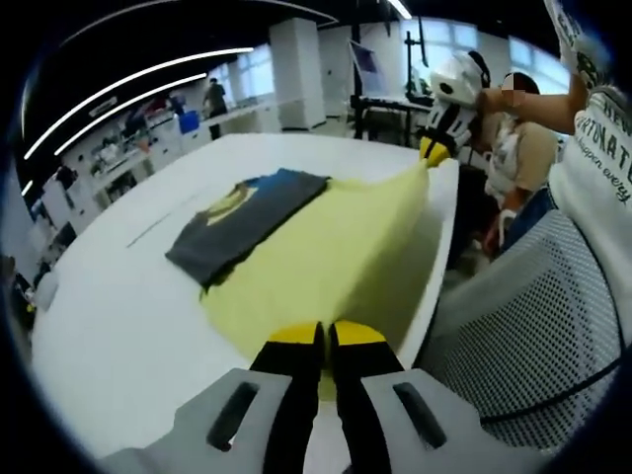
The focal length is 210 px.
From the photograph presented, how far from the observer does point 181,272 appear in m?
0.28

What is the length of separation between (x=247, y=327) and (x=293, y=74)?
4508 mm

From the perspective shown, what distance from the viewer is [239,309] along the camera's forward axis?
0.21 metres

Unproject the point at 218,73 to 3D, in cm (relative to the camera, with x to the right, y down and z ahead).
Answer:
(-294.9, -444.0, 399.8)

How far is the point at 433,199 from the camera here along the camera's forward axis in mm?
366

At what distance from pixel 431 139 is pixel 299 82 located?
4202 mm

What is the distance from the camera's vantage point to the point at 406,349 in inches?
6.90

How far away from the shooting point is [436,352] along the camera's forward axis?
163 mm

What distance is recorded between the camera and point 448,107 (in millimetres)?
246

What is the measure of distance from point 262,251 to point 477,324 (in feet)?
0.90

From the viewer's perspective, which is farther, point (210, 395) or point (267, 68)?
point (267, 68)

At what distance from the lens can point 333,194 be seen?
0.38 m

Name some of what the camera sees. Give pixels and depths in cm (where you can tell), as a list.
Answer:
- white table (109,306)
- mesh chair (523,326)
- folded dark grey shirt (247,217): 34.4 cm
- pale yellow garment (316,262)

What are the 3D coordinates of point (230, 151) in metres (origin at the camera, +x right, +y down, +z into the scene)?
(-0.391, -0.339, 0.763)

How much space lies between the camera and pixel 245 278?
25.0 centimetres

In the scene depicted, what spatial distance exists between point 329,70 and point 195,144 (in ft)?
11.43

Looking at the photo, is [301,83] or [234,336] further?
[301,83]
